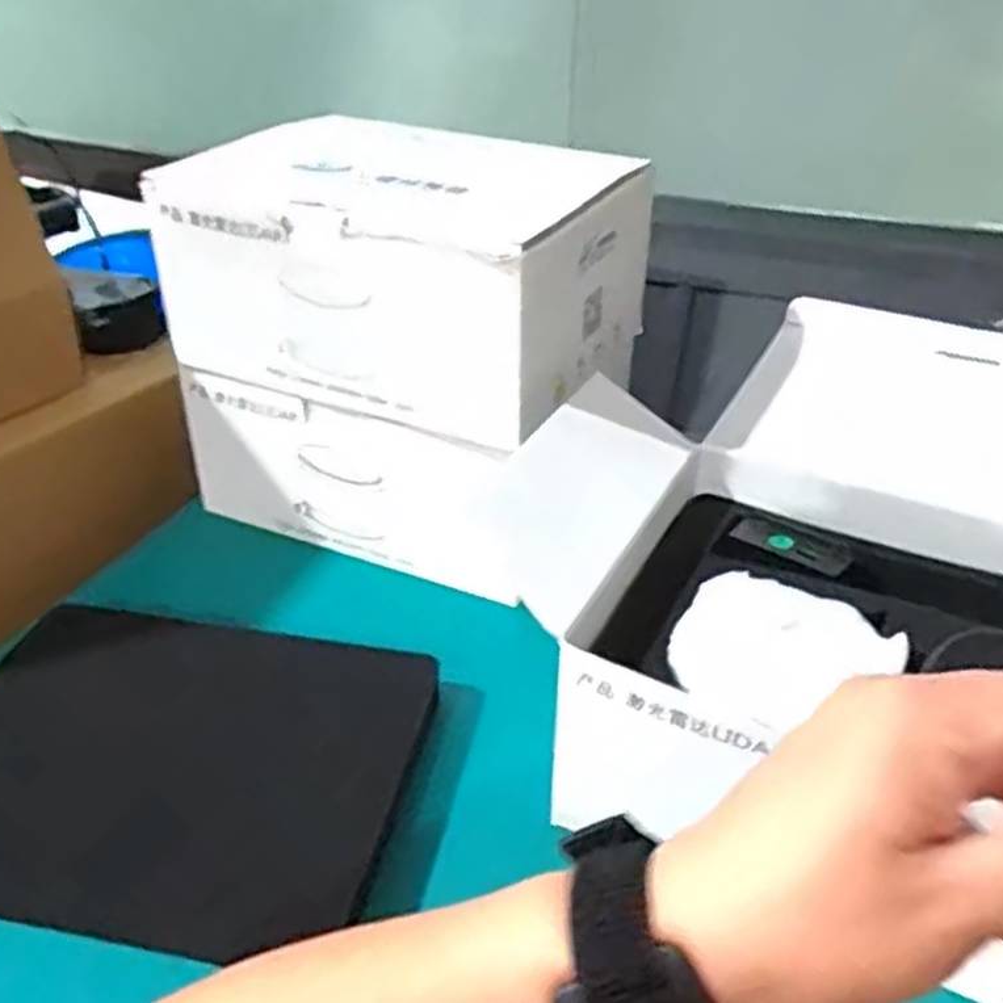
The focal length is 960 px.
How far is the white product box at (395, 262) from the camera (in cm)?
65.8
